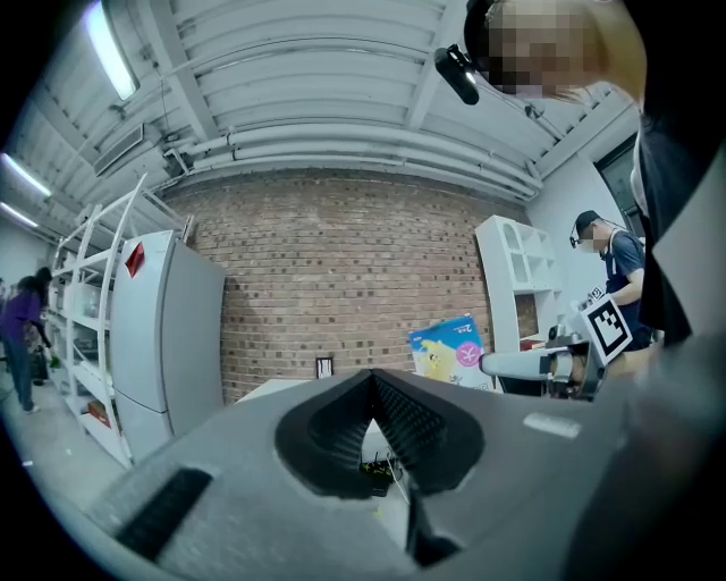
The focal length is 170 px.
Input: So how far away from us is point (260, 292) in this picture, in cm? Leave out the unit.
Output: 109.8
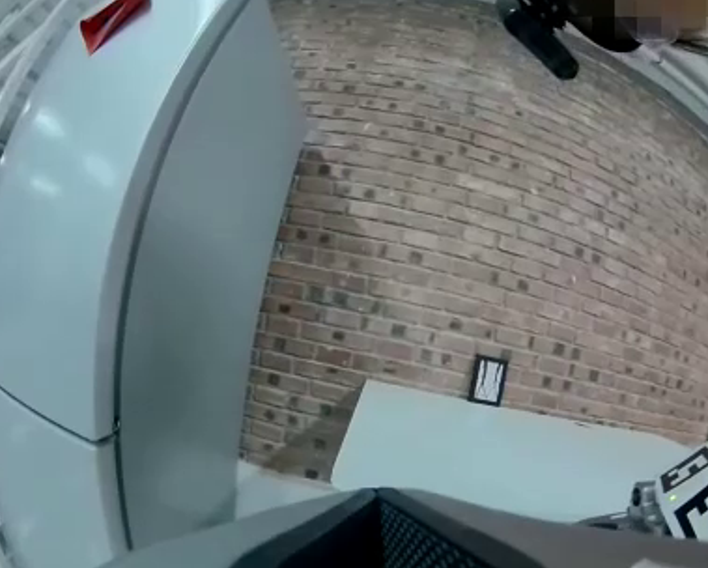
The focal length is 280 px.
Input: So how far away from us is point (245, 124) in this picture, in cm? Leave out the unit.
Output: 55.6
